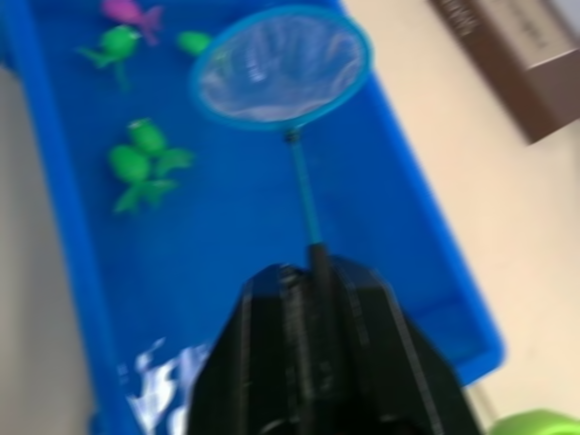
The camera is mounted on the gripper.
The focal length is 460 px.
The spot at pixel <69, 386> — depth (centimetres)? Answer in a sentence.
The z-distance from the camera to the spot at pixel <69, 386> is 18.4 centimetres.

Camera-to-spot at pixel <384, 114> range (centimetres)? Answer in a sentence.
The spot at pixel <384, 114> lies at roughly 24.9 centimetres from the camera.

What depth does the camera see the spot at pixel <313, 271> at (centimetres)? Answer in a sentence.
Looking through the camera, the spot at pixel <313, 271> is about 8.3 centimetres away.

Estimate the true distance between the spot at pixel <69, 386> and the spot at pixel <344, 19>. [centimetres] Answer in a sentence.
Going straight from the spot at pixel <69, 386> to the spot at pixel <344, 19> covers 18.8 centimetres.

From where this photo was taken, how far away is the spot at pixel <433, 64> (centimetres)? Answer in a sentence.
Relative to the camera, the spot at pixel <433, 64> sits at a depth of 44.1 centimetres.

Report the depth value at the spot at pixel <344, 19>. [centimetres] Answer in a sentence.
The spot at pixel <344, 19> appears at a camera distance of 18.8 centimetres.

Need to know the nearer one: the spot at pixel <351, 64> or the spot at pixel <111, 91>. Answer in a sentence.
From the camera's viewpoint, the closer of the spot at pixel <351, 64> and the spot at pixel <111, 91> is the spot at pixel <351, 64>.

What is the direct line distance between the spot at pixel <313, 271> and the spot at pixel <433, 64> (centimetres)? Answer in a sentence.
The spot at pixel <433, 64> lies at a distance from the spot at pixel <313, 271> of about 41.2 centimetres.

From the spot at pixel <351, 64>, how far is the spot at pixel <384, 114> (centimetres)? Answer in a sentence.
As the crow flies, the spot at pixel <351, 64> to the spot at pixel <384, 114> is 7.1 centimetres.

